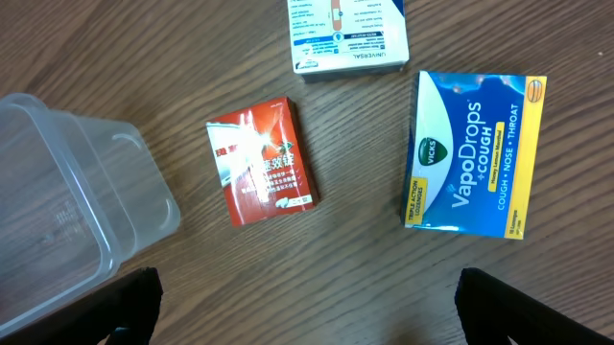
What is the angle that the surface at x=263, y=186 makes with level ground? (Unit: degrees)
Around 2 deg.
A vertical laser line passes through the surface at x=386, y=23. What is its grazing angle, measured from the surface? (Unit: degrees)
Around 86 deg.
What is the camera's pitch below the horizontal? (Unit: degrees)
Around 78 deg.
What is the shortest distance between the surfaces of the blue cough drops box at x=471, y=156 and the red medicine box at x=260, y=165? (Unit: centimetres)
Around 6 centimetres.
